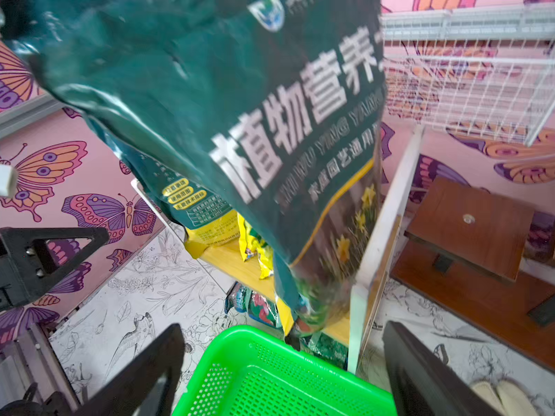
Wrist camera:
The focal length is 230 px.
The surface at column 156, row 48 lies at a distance from the surface at column 297, row 218 of about 100 millimeters.
As for the surface at column 389, row 329 and the surface at column 297, row 218, the farther away is the surface at column 297, row 218.
Comparing how far the surface at column 553, row 346 and the surface at column 20, row 301 are from the camera, the farther is the surface at column 553, row 346.
Measured from the camera, the surface at column 31, row 258 is 218 millimeters away.
Of the surface at column 299, row 304 and the surface at column 156, row 48, the more remote from the camera is the surface at column 299, row 304.
